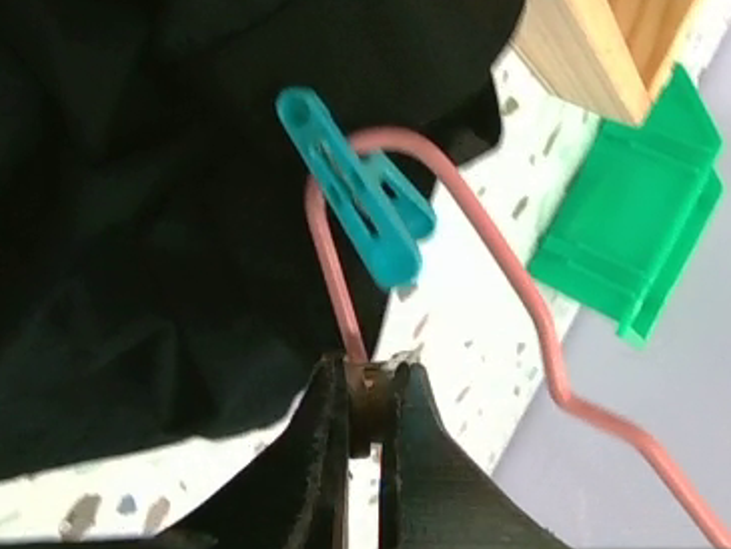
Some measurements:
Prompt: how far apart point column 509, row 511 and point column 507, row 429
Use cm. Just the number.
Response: 64.2

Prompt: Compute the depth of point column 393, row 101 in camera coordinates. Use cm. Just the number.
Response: 18.0

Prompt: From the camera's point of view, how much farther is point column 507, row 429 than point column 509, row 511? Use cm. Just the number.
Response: 62.1

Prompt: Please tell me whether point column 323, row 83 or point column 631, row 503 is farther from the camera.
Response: point column 631, row 503

